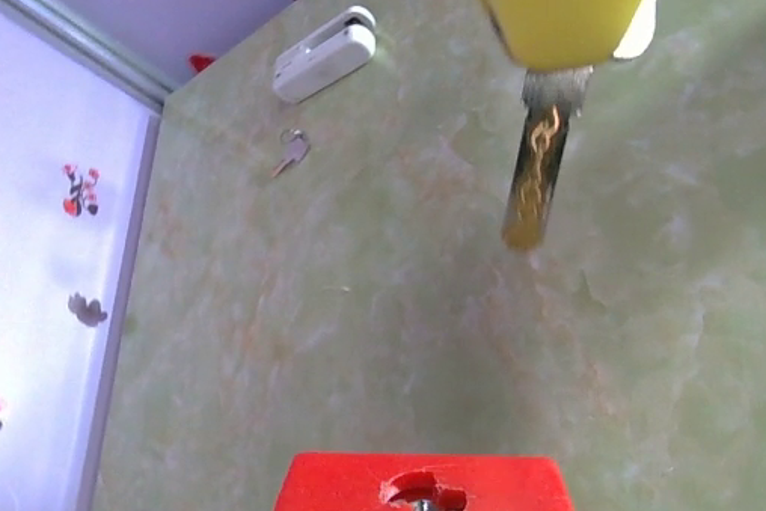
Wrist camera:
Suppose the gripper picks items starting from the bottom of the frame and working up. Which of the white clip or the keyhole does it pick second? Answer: the white clip
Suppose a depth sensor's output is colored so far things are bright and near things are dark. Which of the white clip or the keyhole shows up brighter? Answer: the white clip
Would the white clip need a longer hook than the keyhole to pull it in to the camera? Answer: yes
